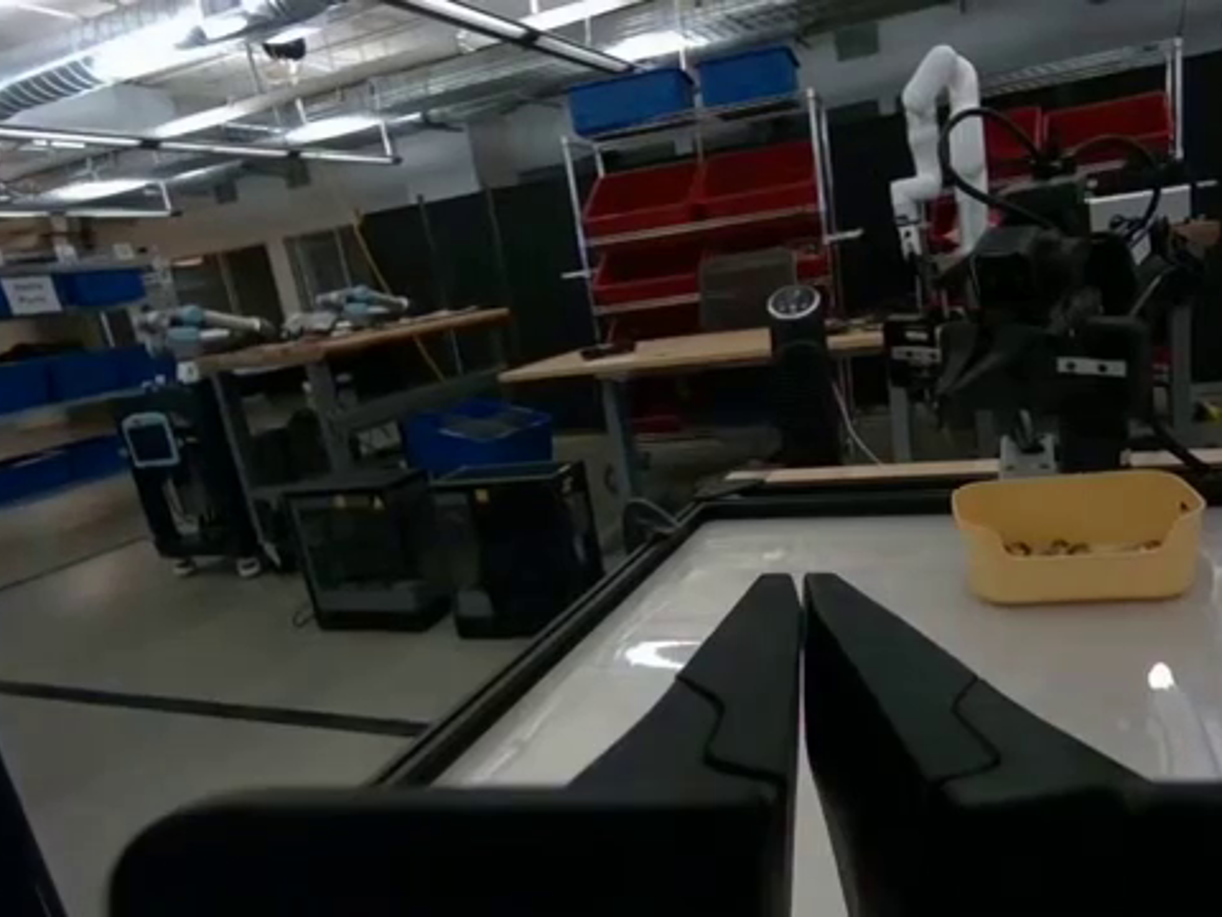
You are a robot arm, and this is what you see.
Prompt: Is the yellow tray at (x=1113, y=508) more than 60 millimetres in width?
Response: yes

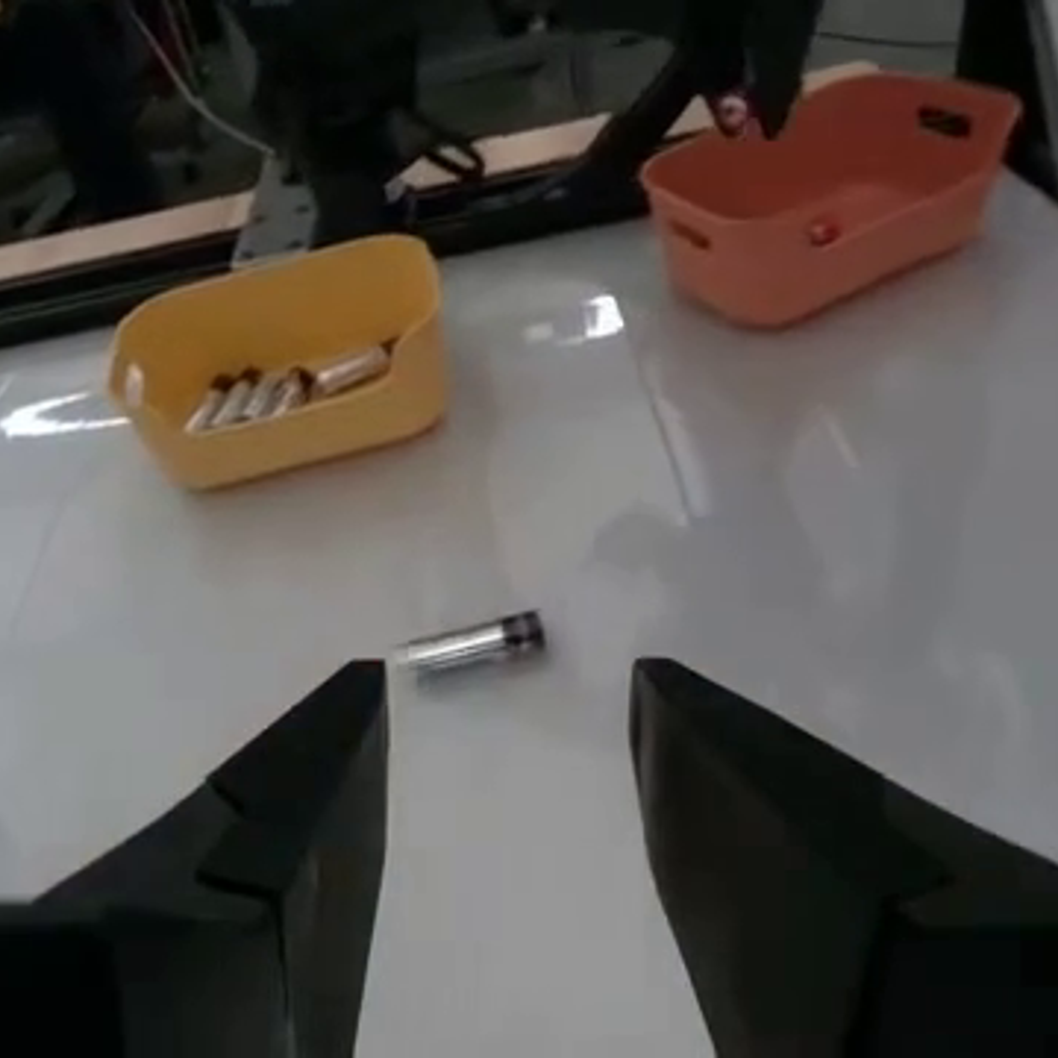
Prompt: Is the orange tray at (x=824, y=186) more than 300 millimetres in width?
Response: no

